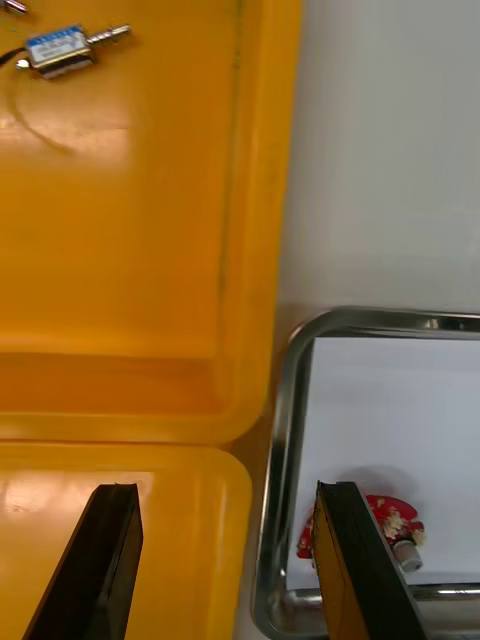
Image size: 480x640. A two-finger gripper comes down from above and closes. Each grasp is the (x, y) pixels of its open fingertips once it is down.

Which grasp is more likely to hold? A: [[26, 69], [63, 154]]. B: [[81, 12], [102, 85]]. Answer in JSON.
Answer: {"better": "B", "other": "finger_hits_object"}

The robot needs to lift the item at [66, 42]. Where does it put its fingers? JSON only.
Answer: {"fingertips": [[71, 12], [98, 88]]}

